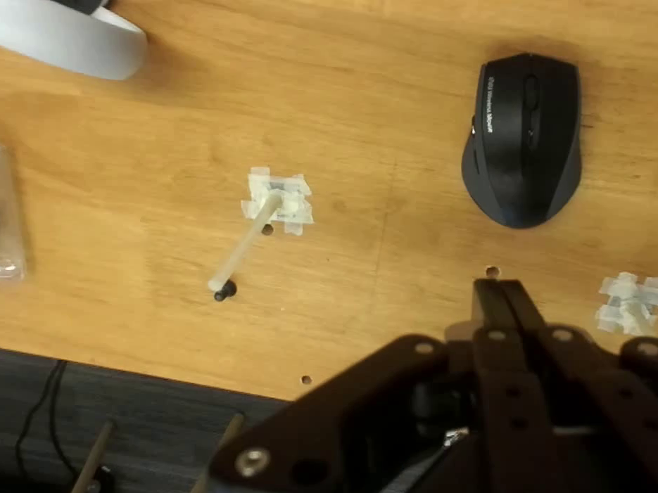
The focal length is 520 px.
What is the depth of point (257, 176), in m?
0.340
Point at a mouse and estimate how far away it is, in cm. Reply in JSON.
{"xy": [522, 148], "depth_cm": 29.6}
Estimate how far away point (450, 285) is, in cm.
36.7
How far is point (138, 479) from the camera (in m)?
1.610
